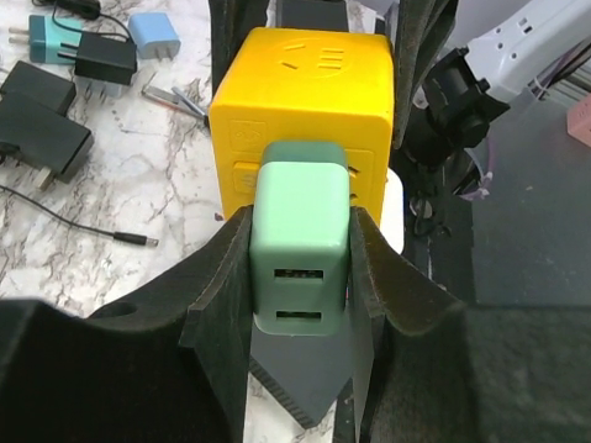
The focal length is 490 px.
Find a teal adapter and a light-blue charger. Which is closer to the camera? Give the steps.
Teal adapter: pixel (49, 38), depth: about 44.7 cm
Light-blue charger: pixel (156, 36), depth: about 50.5 cm
Compare the depths: 44.7 < 50.5
Closer to the camera: teal adapter
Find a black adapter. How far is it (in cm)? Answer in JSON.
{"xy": [31, 135], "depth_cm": 37.7}
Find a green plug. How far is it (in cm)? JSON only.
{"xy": [299, 226], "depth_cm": 12.3}
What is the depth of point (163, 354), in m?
0.054
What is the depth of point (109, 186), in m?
0.421
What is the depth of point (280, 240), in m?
0.120
